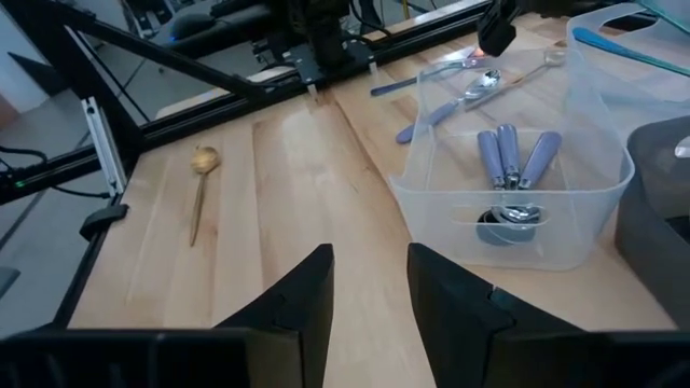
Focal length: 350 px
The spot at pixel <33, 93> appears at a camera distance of 341.1cm.
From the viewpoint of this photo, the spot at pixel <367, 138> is 43.3cm away.
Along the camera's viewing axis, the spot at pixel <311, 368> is 6.7cm out.
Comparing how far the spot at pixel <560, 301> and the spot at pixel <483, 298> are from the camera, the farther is the spot at pixel <560, 301>.
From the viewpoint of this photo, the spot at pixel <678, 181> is 23.2cm away.
